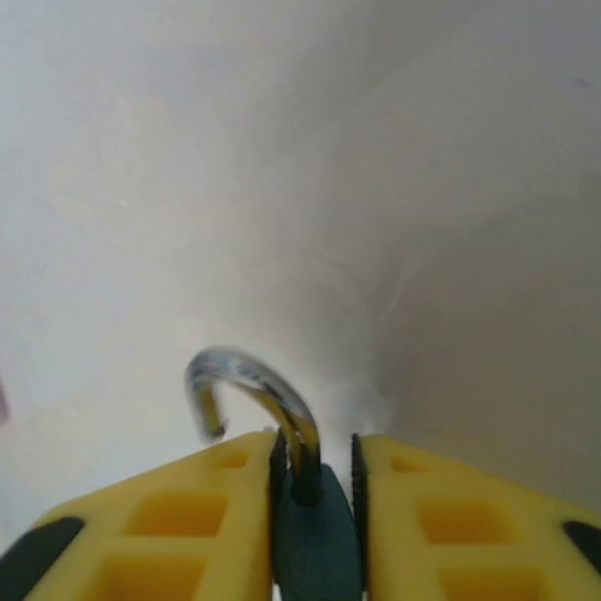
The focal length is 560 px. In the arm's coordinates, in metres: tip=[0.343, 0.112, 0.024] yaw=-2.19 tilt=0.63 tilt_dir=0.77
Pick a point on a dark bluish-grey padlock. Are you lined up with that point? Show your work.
Dark bluish-grey padlock: pixel (316, 537)
Where the gripper would land if lowered vertically: (358, 424)
Gap right in the image ≈ 0.010 m (as if seen from straight overhead; perspective puts the point's pixel left of the landing spot)
Gap up in the image ≈ 0.003 m
Image right, in the arm's axes = (cos(yaw), sin(yaw)) = (cos(-2.19), sin(-2.19)) = (-0.580, -0.814)
Image up, in the arm's axes = (-sin(yaw), cos(yaw)) = (0.814, -0.580)
Move = gap right · image right + gap up · image up = 0.010 · (-0.580, -0.814) + 0.003 · (0.814, -0.580) = (-0.003, -0.010) m
Goal = tip + move = (0.343, 0.112) + (-0.003, -0.010) = (0.340, 0.102) m
Length of the move = √((-0.003)² + (-0.010)²) = 0.010 m
Lined up (within 0.02 m)? 0.010 < 0.02, so yes
